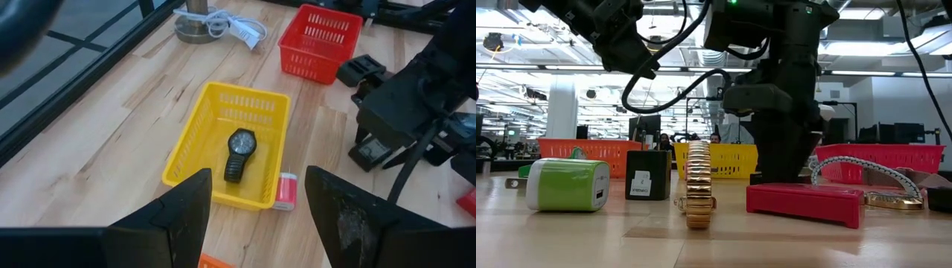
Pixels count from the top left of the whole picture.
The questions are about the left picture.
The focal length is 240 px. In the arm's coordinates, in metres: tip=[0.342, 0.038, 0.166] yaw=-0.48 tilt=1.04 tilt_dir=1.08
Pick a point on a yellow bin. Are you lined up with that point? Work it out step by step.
Yellow bin: at (216, 161)
Going straight down, the gripper lands at: (248, 265)
Error right in the image: about -0.040 m
Error up in the image: about 0.121 m
Image right, in the arm's axes = (cos(yaw), sin(yaw)) = (cos(-0.48), sin(-0.48)) = (0.887, -0.462)
Image up, in the arm's axes = (-sin(yaw), cos(yaw)) = (0.462, 0.887)
Move = error right * image right + error up * image up = -0.040 * (0.887, -0.462) + 0.121 * (0.462, 0.887) = (0.020, 0.126) m
New position = tip + move = (0.342, 0.038) + (0.020, 0.126) = (0.362, 0.164) m
Length of the move = sqrt(0.020^2 + 0.126^2) = 0.128 m
Lined up (within 0.02 m)? 0.128 >= 0.02, so no
